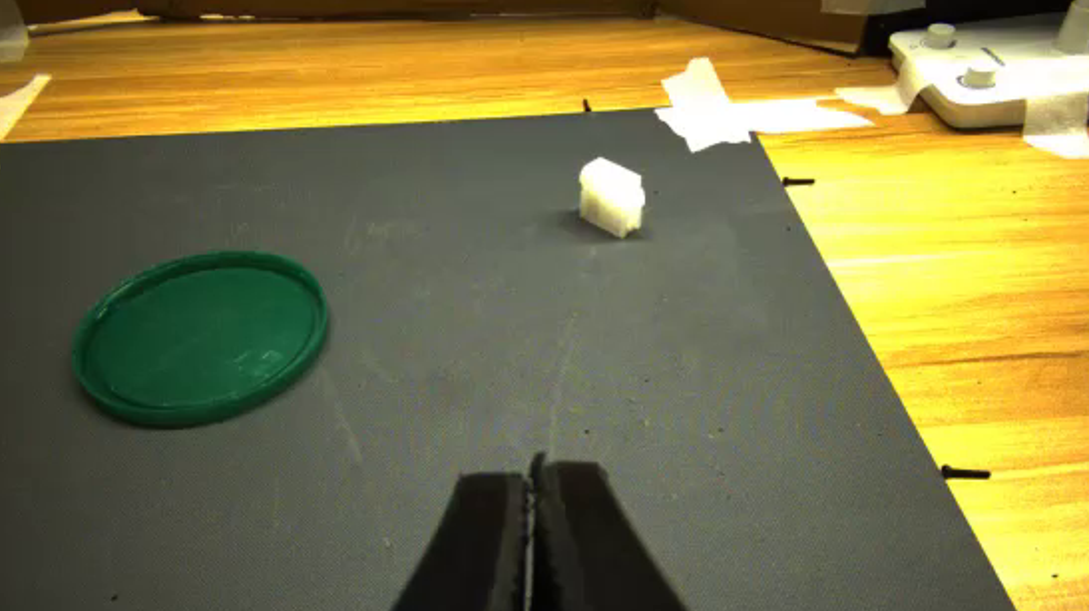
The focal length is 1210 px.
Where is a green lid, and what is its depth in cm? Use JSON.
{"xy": [210, 333], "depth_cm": 38.3}
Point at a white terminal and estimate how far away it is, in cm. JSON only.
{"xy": [612, 198], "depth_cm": 41.9}
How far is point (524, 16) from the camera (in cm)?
58.2
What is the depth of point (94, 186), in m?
0.449
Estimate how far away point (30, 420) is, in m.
0.351
